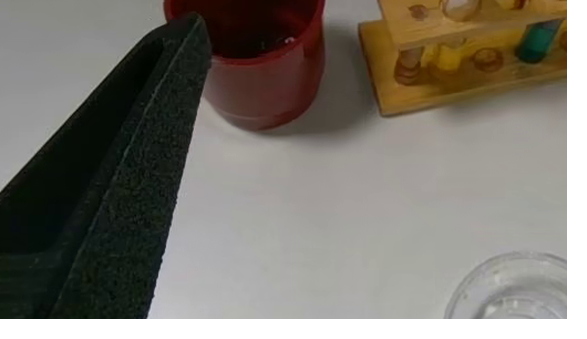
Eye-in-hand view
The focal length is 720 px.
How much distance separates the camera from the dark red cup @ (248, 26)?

17.7 inches

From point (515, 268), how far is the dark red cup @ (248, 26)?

8.5 inches

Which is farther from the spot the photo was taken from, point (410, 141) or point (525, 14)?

point (410, 141)

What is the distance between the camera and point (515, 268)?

15.5 inches

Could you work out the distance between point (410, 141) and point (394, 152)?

0.5 inches

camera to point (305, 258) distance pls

16.2 inches

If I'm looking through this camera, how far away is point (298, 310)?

15.8 inches

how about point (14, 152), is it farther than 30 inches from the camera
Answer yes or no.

no

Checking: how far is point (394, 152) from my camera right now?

16.9 inches

